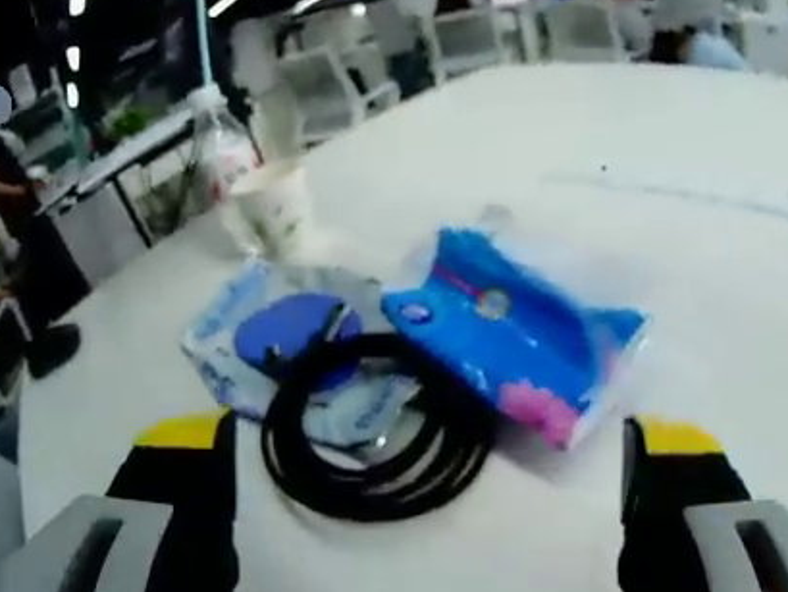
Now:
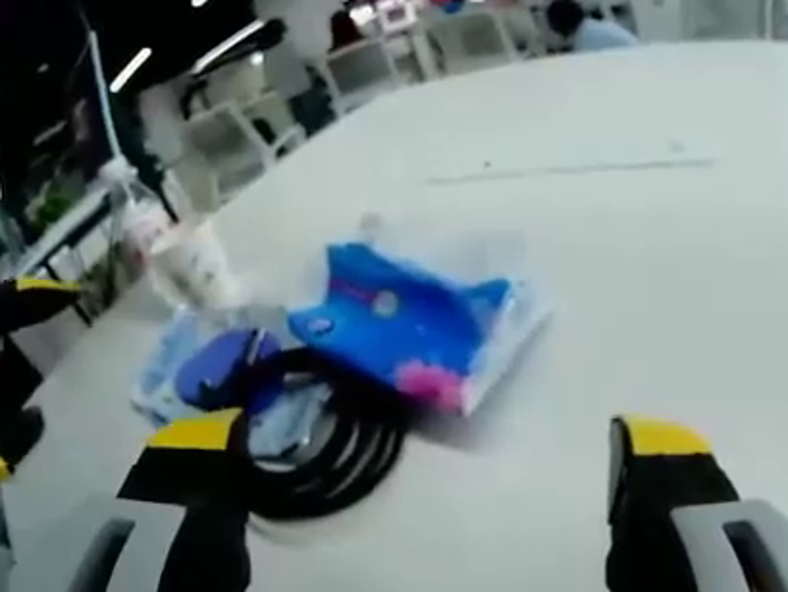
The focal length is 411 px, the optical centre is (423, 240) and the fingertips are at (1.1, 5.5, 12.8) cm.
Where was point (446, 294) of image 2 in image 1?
[566, 311]
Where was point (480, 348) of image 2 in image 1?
[596, 381]
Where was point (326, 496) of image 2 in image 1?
[395, 503]
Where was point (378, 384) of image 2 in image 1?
[474, 394]
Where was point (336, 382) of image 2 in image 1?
[424, 379]
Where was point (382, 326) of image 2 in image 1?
[487, 330]
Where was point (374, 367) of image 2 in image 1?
[473, 374]
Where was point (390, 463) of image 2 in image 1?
[468, 479]
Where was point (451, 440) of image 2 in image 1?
[537, 467]
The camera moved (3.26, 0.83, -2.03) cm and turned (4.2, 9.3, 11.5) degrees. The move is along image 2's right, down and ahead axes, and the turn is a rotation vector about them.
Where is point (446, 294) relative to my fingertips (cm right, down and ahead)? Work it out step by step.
In image 1: (566, 311)
Lens distortion: too large to triangulate
Depth ≈ 21.5 cm
Right of the camera = (x - centre x) * depth / focal length = (446 - 423) * 21.5 / 411 = 1.2 cm
Down from the camera = (y - centre y) * depth / focal length = (294 - 240) * 21.5 / 411 = 2.8 cm
From the fingertips = (right, down, depth) - fingertips = (1.2, 2.8, 21.5) - (1.1, 5.5, 12.8) = (0.1, -2.7, 8.7) cm
If I closed now, would that point be between the fingertips? no
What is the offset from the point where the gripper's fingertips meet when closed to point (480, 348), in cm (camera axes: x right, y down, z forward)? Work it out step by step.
In image 1: (596, 381)
Lens distortion: too large to triangulate
Depth ≈ 18.2 cm
Right of the camera = (x - centre x) * depth / focal length = (480 - 423) * 18.2 / 411 = 2.5 cm
Down from the camera = (y - centre y) * depth / focal length = (348 - 240) * 18.2 / 411 = 4.8 cm
From the fingertips = (right, down, depth) - fingertips = (2.5, 4.8, 18.2) - (1.1, 5.5, 12.8) = (1.4, -0.7, 5.4) cm
If I closed now, would that point be between the fingertips? no
